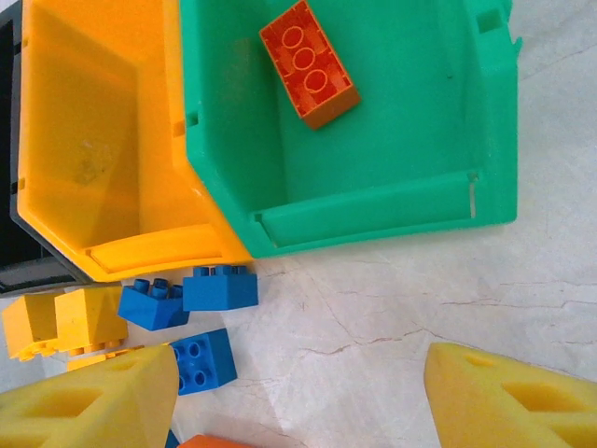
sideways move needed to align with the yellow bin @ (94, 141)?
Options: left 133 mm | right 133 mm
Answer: left 133 mm
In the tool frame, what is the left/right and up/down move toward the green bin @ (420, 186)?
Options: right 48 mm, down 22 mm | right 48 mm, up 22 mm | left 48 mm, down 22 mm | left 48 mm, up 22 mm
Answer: right 48 mm, up 22 mm
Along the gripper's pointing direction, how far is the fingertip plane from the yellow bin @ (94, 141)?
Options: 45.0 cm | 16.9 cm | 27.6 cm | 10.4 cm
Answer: 16.9 cm
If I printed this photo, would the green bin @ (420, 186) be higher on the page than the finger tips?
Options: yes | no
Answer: yes
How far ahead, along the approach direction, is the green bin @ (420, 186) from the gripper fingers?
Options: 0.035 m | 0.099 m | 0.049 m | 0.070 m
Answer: 0.070 m
